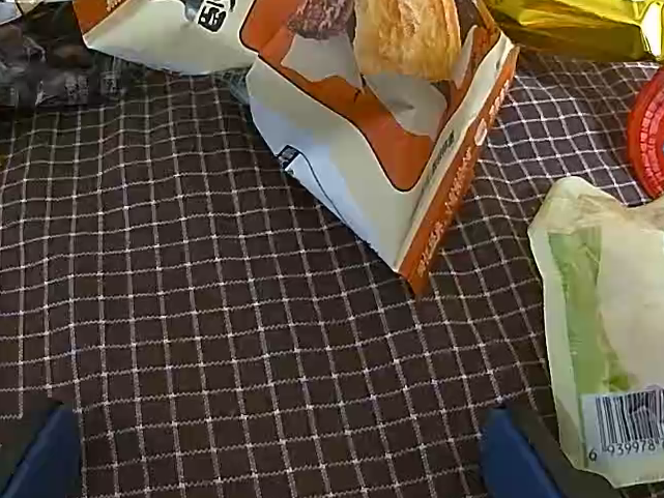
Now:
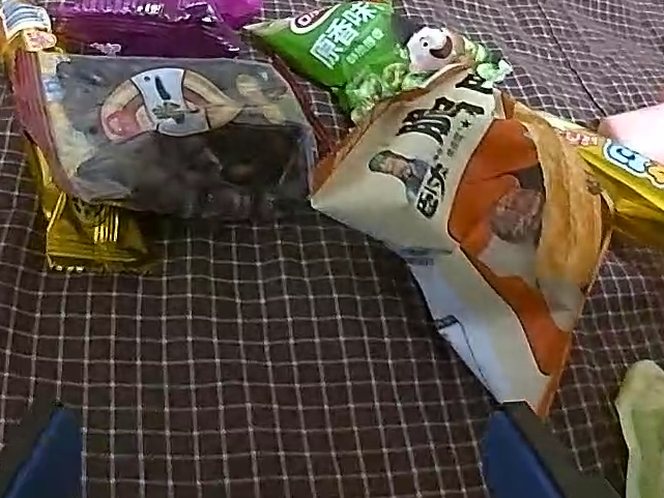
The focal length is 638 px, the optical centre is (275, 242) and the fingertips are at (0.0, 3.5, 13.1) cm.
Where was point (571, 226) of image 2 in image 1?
[402, 14]
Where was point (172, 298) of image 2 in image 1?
[9, 187]
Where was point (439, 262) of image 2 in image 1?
[249, 83]
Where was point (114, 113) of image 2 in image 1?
out of view
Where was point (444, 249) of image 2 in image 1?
[245, 63]
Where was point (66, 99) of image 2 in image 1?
out of view
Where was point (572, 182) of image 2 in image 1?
out of view
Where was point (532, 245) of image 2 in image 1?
[348, 38]
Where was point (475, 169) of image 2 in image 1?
out of view
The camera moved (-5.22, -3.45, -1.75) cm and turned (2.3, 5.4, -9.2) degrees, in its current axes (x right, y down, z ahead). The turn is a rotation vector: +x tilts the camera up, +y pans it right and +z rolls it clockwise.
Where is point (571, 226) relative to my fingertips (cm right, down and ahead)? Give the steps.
Same point in image 1: (402, 14)
Lens distortion: too large to triangulate
Estimated depth: about 14.7 cm
Right of the camera: about 7.4 cm
Down from the camera: about -0.4 cm
Offset = (right, down, depth) - fingertips = (7.4, -0.4, 14.7) - (0.0, 3.5, 13.1) = (7.4, -3.9, 1.6) cm
Is that point where the fingertips would close? no
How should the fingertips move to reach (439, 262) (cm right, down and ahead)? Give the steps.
Same point in image 1: (249, 83)
Lens distortion: small
With the camera's turn undone = (249, 83) rotated by (-2.3, -5.4, 9.2) degrees = (213, 102)
Shift in x = 213 - 439 = -226 px
Pixels from centre = 213 - 275 = -62 px
Depth = (focal length * move right - pixels from centre * move ahead) / shift = (638 * (-5.22) - (-62) * (-1.75)) / (-226) = (-3330.36 - 108.5) / (-226) = -3438.86 / (-226) = 15.2 cm
Right of the camera = (x - centre x) * depth / focal length = (439 - 275) * 15.2 / 638 = 3.9 cm
Down from the camera = (y - centre y) * depth / focal length = (262 - 242) * 15.2 / 638 = 0.5 cm
Offset = (right, down, depth) - fingertips = (3.9, 0.5, 15.2) - (0.0, 3.5, 13.1) = (3.9, -3.0, 2.1) cm
Is that point where the fingertips would close? no
